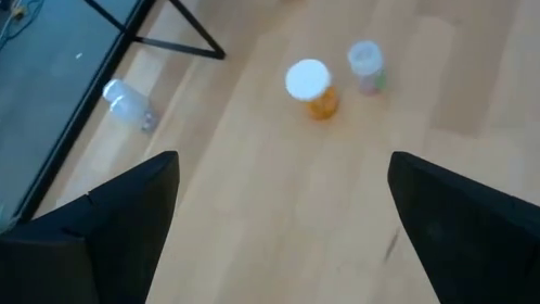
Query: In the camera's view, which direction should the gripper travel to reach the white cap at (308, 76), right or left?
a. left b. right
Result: b
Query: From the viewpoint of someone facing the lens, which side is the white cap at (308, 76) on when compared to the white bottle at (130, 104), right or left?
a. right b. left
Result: b
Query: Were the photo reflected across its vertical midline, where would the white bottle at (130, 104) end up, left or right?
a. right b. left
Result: a
